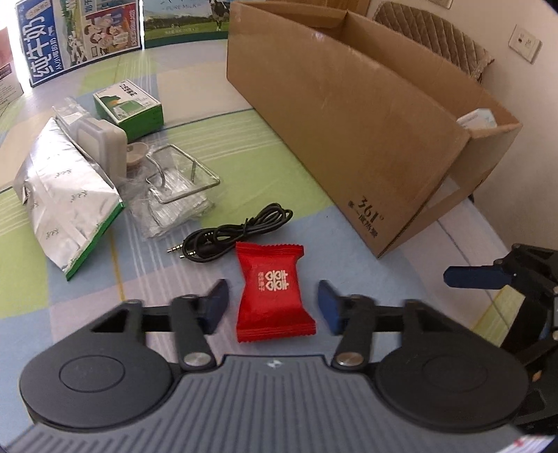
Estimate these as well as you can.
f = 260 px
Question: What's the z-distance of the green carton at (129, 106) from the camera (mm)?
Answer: about 236 millimeters

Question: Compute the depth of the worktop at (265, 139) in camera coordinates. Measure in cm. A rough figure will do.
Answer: about 28 centimeters

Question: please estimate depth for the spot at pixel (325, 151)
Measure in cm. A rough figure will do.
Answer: about 22 centimeters

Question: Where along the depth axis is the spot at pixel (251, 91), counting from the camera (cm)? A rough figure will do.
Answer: about 29 centimeters

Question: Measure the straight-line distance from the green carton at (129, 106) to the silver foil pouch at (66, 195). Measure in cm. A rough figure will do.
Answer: about 14 centimeters

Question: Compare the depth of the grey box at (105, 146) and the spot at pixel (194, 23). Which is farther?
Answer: the spot at pixel (194, 23)

